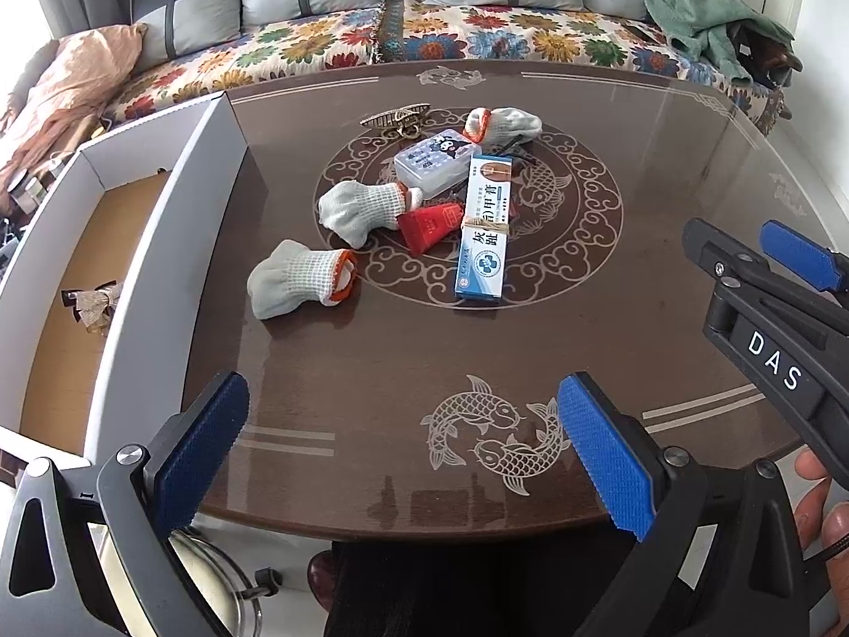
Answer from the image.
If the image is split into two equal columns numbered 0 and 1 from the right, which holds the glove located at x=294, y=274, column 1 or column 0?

Column 1.

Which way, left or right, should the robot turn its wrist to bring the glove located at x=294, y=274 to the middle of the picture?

Left.

